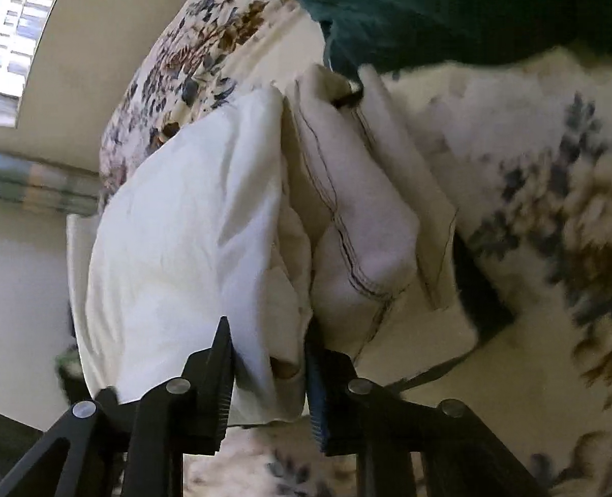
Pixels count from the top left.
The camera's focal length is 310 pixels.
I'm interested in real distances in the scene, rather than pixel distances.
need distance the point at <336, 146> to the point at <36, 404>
193.2 cm or so.
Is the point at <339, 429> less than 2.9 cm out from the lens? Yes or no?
no
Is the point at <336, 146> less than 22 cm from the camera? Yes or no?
yes
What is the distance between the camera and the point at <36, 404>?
Depth: 104.3 cm.
